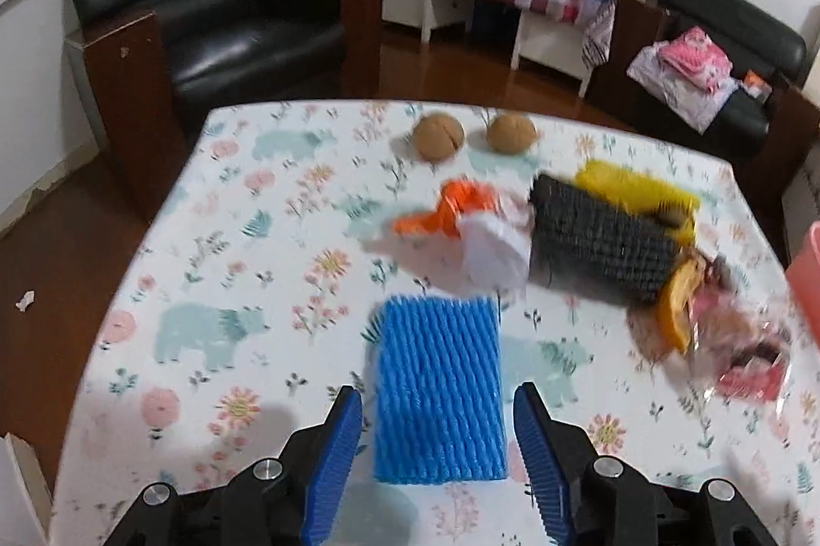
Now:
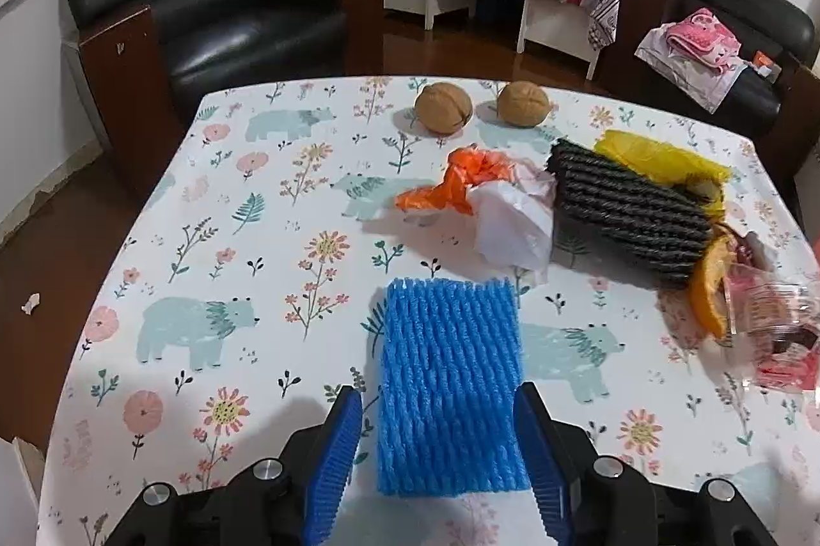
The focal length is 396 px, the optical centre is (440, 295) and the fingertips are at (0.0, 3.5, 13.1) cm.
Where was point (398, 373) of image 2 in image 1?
[393, 377]
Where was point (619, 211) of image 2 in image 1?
[592, 238]
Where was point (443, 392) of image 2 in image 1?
[431, 394]
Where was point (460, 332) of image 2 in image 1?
[448, 342]
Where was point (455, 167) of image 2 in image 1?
[447, 197]
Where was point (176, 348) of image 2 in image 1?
[192, 350]
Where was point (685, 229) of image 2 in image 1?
[654, 254]
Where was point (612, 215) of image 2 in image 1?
[585, 241]
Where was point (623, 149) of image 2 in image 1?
[602, 178]
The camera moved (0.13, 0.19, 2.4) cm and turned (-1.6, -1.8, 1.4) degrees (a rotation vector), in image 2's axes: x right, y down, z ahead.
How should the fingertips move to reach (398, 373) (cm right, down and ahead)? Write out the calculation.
Match in image 1: (393, 377)
Lens distortion: too large to triangulate
Depth by eye: about 14.6 cm
Right of the camera = (x - centre x) * depth / focal length = (398 - 440) * 14.6 / 396 = -1.5 cm
Down from the camera = (y - centre y) * depth / focal length = (373 - 295) * 14.6 / 396 = 2.9 cm
From the fingertips = (right, down, depth) - fingertips = (-1.5, 2.9, 14.6) - (0.0, 3.5, 13.1) = (-1.5, -0.6, 1.5) cm
Between the fingers? no
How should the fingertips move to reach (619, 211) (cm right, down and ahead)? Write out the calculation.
Match in image 1: (592, 238)
Lens distortion: too large to triangulate
Depth by eye: about 16.7 cm
Right of the camera: about 8.3 cm
Down from the camera: about -3.8 cm
From the fingertips = (right, down, depth) - fingertips = (8.3, -3.8, 16.7) - (0.0, 3.5, 13.1) = (8.3, -7.3, 3.6) cm
Between the fingers? no
